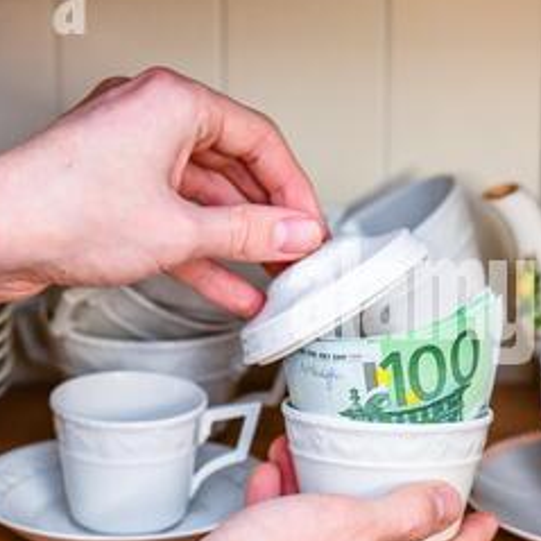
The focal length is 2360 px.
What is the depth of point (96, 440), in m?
0.983
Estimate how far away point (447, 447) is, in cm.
92.9
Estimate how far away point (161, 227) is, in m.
0.933
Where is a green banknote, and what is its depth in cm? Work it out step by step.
Pixel: (404, 370)
Edge pixels: (288, 390), (499, 351)
Size in the image = √((499 − 288)² + (390 − 351)²) = 215 px
Real size ≈ 8.4 cm
Distance from the camera = focal length × real size / size in the image = 2360 × 8.4 / 215 = 92.2 cm
